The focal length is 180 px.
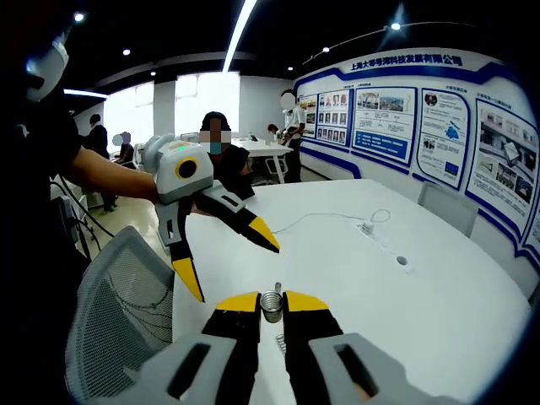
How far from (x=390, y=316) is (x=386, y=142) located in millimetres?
2524

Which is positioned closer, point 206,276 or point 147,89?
point 206,276

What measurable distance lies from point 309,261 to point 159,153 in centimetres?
40.0

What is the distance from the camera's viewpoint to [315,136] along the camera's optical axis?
12.431 ft

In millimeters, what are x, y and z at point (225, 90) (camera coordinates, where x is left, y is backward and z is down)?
(1237, -3793, -3091)

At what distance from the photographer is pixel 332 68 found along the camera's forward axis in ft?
8.47

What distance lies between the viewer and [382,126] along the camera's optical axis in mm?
2007

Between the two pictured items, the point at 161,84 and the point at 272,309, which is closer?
the point at 272,309

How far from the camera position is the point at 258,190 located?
874 millimetres

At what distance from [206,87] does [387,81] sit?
4116mm

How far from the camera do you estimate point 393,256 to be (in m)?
0.44

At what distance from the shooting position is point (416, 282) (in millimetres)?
331

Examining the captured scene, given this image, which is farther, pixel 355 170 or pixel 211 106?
pixel 211 106

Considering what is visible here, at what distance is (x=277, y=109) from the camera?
4.38 m

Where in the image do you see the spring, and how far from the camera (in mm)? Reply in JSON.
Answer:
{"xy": [270, 297], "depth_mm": 113}

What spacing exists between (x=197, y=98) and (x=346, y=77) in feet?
11.64

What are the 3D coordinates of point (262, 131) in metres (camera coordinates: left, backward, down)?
(0.279, -4.541, -2.125)

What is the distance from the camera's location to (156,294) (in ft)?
0.98
